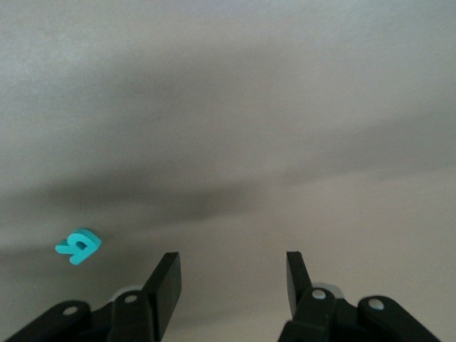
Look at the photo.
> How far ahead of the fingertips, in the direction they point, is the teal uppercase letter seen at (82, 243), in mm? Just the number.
113
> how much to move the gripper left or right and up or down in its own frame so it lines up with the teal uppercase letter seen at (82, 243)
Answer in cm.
14.4 to the left and 3.6 down
